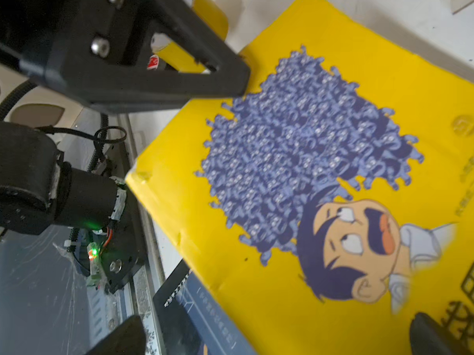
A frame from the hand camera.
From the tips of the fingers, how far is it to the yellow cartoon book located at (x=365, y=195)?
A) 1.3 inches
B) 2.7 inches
B) 2.7 inches
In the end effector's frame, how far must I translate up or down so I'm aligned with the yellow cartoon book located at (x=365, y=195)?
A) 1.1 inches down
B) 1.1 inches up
B) 1.1 inches up
